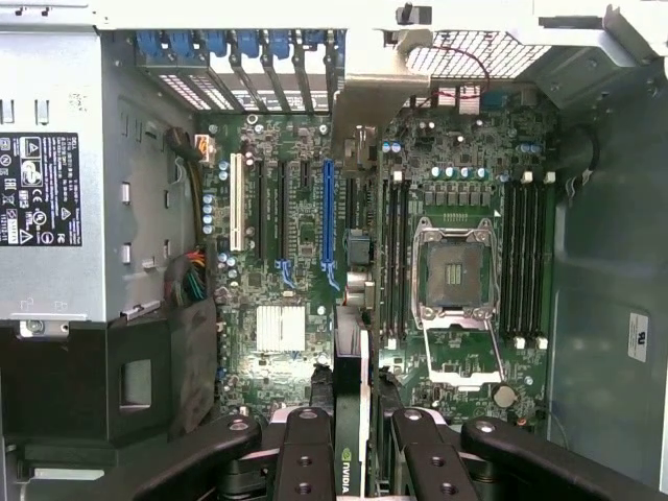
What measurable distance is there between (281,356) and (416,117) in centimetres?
24.9

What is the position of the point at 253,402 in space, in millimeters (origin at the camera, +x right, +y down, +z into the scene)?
(-75, 138, 386)

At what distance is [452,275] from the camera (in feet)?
1.23

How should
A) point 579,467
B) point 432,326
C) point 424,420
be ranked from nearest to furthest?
point 579,467, point 424,420, point 432,326

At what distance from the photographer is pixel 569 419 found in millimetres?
344

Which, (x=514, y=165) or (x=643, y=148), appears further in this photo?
(x=514, y=165)

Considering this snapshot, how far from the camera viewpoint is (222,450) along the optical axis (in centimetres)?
8.9

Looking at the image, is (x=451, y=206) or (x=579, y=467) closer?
(x=579, y=467)

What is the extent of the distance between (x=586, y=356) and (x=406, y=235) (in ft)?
0.57

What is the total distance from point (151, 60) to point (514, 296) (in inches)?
13.54

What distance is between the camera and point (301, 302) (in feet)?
1.24

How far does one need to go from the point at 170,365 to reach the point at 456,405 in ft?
0.85

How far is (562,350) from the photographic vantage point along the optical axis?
359 mm

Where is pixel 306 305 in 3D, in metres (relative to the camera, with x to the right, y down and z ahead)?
(-0.025, 0.046, 0.378)

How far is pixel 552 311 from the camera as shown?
373mm

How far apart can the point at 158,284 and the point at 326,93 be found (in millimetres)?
192

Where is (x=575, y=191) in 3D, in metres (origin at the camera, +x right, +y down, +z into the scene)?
(0.205, -0.054, 0.344)

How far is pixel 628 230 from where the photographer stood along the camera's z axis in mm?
273

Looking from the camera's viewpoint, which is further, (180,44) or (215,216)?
(215,216)

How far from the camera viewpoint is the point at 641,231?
260 millimetres

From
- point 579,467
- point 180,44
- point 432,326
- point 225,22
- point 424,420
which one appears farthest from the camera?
point 432,326

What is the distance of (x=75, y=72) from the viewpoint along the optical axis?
0.23 metres

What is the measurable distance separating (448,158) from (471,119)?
4.0 centimetres
